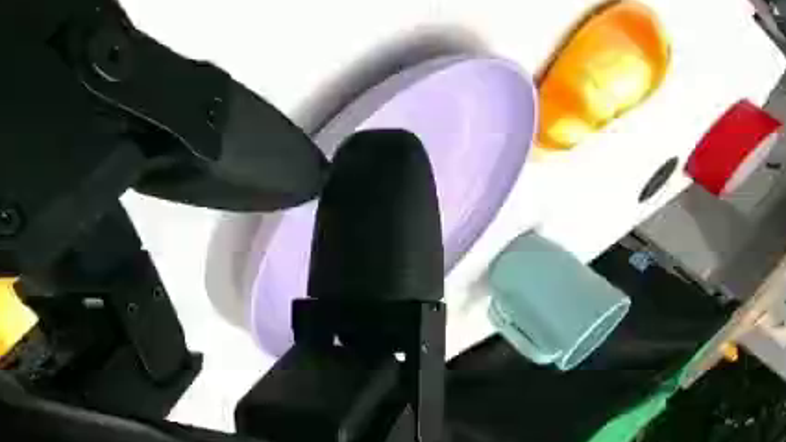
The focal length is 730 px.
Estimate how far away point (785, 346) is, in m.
2.462
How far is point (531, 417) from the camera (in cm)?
102.2
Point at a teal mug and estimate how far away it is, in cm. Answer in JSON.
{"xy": [552, 309], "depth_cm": 55.9}
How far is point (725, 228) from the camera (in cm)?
211.1
